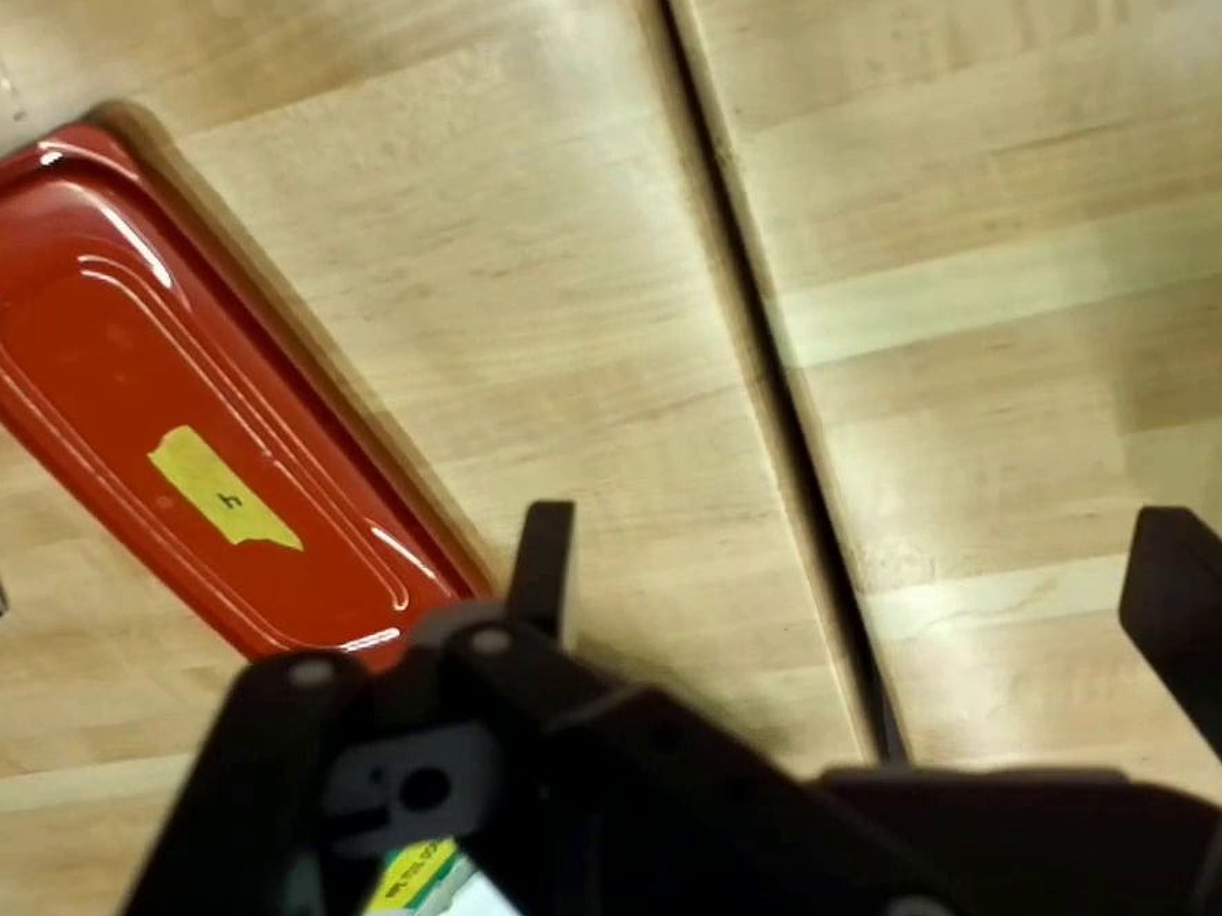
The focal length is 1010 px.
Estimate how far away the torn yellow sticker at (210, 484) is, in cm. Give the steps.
Actual span ≈ 5.1 cm
Endpoints: (163, 437), (266, 540)
Apparent span = sqrt((266 - 163)^2 + (540 - 437)^2) = 146 px
Depth = focal length * actual span / apparent span = 1010 * 5.1 / 146 = 35.3 cm
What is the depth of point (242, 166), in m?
0.300
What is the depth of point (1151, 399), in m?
0.317
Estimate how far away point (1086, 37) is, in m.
0.259
